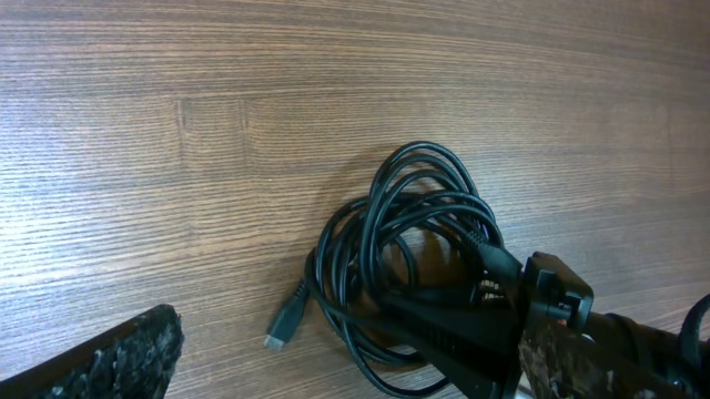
Question: How far from the camera would you say the surface at column 317, row 355 is? Report lengths in cm.
Answer: approximately 23.1 cm

Question: How much distance separates the camera from the surface at column 304, row 172? Report lengths in cm.
Answer: approximately 23.6 cm

Question: How distant is the surface at column 54, row 177 from the surface at column 24, row 169? Report lengths in cm.
Answer: approximately 1.3 cm

Question: Identify whichever of the surface at column 54, row 177 and the surface at column 560, row 244 lies farther from the camera.
Answer: the surface at column 560, row 244

Question: What's the distance to the surface at column 24, row 169 from the camera position? Report lengths in cm.
Answer: approximately 18.2 cm

Question: The surface at column 327, row 293 closer than 48 cm to the lens? (Y/N)
Answer: Y

